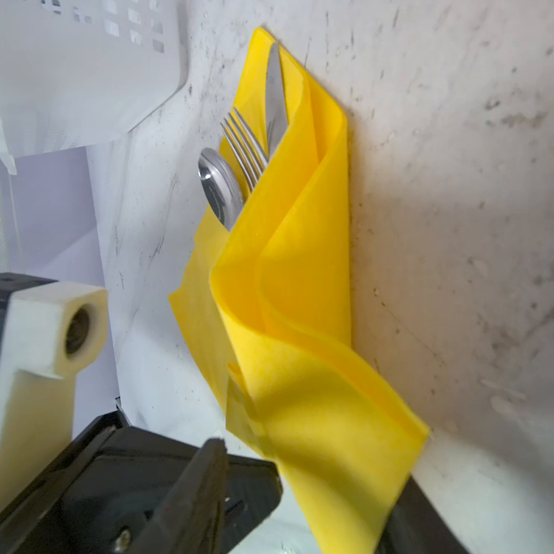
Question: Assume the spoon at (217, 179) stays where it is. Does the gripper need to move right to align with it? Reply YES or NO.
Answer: NO

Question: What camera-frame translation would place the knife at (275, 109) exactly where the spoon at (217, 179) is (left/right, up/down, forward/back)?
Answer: Left by 3.2cm, down by 2.3cm, forward by 2.5cm

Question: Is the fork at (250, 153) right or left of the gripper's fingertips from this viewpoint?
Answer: Left

